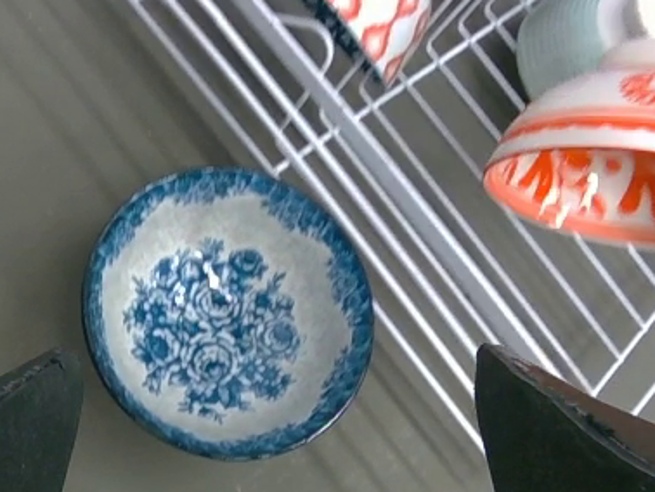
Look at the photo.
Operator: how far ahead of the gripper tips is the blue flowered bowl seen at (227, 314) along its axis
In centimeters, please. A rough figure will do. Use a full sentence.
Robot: The forward offset of the blue flowered bowl seen at (227, 314) from the gripper's fingertips along the approach axis is 11 cm.
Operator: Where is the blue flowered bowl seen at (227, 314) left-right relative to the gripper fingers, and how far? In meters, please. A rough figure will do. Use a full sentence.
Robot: The off-center distance of the blue flowered bowl seen at (227, 314) from the gripper centerline is 0.02 m left.
